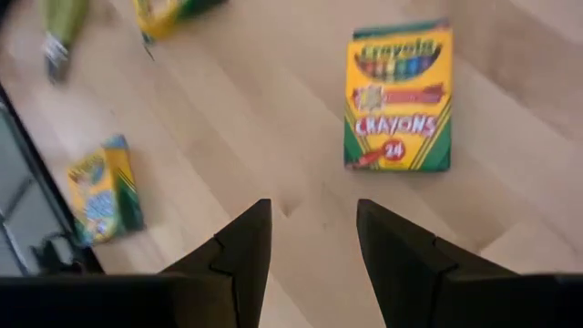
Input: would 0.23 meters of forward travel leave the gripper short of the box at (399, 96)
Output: No
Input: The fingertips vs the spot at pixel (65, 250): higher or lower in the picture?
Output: Higher
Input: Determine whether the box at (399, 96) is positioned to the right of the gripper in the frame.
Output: Yes
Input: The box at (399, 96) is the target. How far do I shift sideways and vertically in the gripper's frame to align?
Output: 0.066 meters to the right, 0.026 meters up
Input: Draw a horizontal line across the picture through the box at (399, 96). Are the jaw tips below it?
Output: Yes
